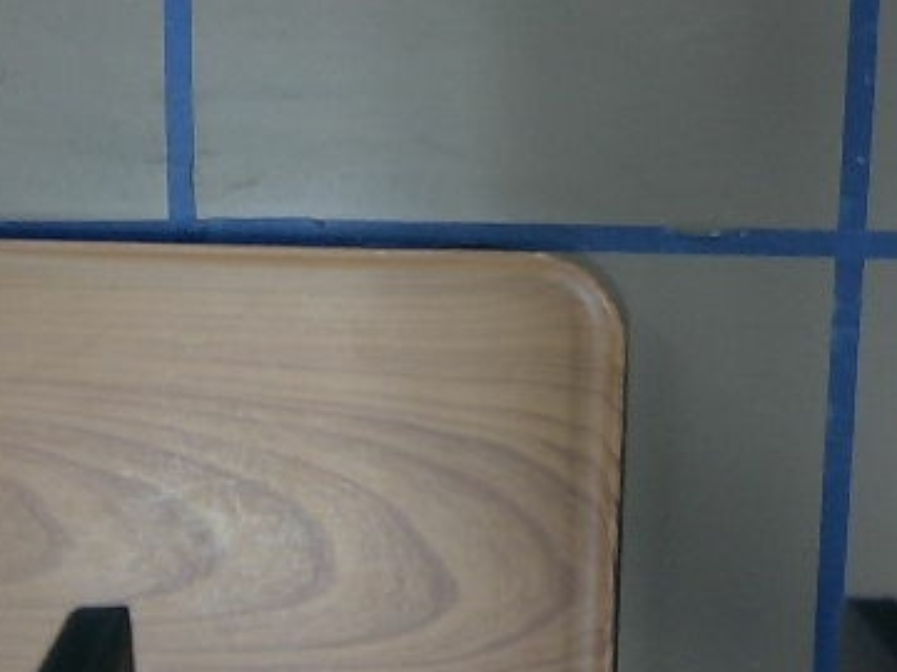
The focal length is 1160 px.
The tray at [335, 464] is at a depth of 437 millimeters.
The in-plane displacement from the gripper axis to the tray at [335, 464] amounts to 35 millimeters to the left and 67 millimeters down.
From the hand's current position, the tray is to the left.
